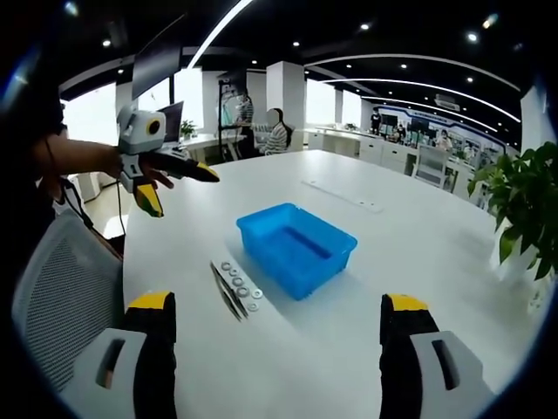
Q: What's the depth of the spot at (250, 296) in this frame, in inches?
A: 9 in.
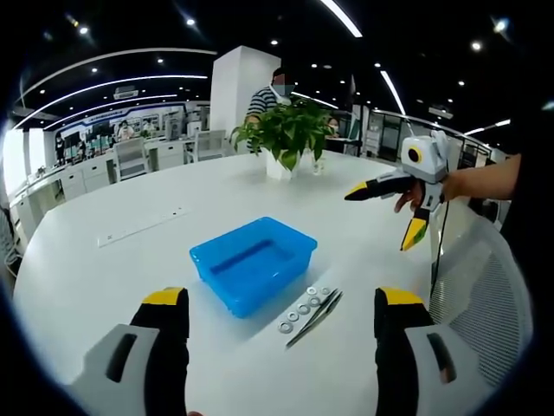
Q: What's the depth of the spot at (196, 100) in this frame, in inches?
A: 191 in.
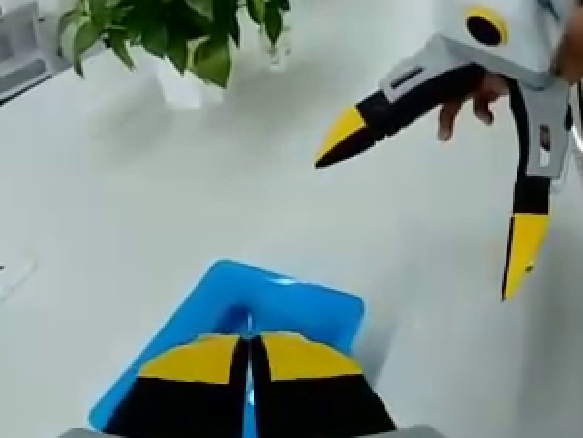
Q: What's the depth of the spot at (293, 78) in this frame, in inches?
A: 29 in.
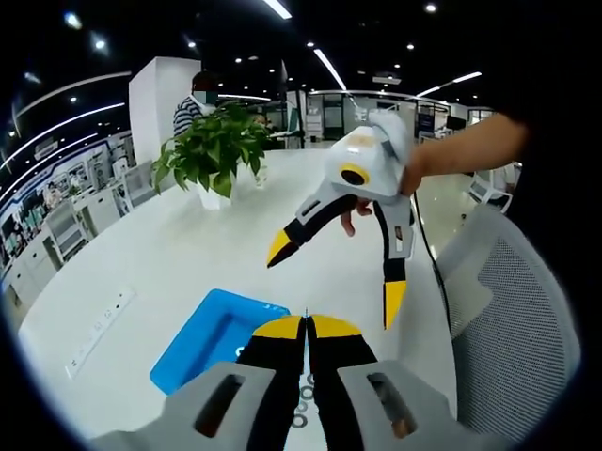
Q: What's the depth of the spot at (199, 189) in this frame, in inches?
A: 24 in.
